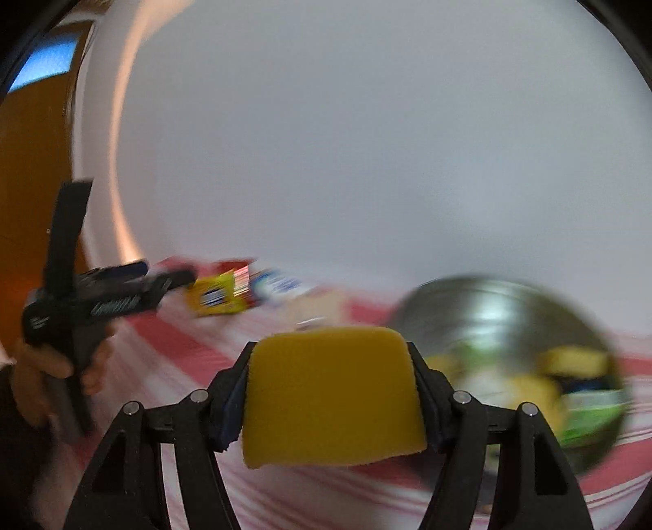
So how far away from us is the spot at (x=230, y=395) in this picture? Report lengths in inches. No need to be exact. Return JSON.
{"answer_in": 3}

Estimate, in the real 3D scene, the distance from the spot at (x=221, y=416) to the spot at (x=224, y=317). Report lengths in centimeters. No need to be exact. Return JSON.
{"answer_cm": 33}

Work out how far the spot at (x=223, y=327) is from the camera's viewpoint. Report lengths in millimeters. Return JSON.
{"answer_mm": 348}

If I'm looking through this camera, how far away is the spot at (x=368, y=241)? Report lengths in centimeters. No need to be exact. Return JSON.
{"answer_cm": 37}

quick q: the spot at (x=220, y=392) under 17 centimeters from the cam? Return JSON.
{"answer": true}

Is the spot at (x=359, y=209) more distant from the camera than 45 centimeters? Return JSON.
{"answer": false}

